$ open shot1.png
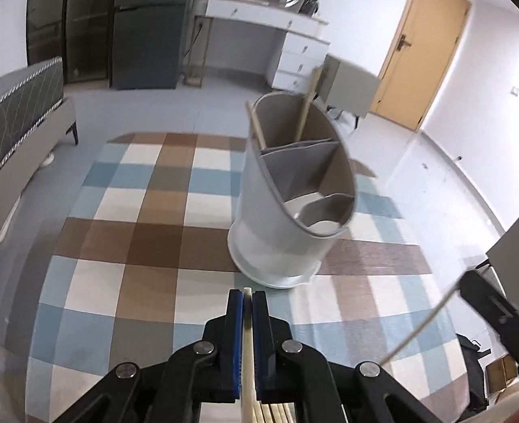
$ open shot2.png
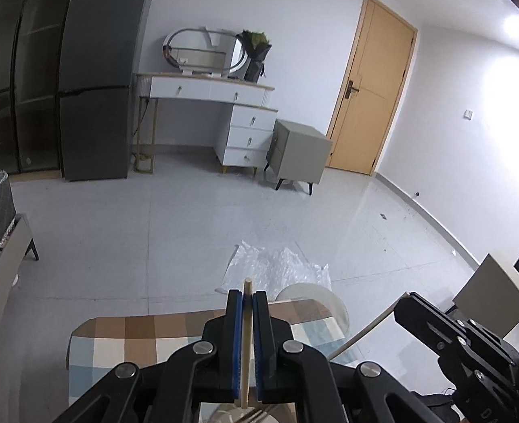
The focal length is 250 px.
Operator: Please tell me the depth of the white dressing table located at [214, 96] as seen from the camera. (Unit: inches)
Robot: 59.0 inches.
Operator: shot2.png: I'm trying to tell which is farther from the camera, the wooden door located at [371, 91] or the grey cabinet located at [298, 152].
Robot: The wooden door.
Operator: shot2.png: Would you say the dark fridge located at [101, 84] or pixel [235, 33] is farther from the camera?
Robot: Pixel [235, 33].
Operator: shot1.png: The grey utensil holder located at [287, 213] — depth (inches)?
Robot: 7.4 inches.
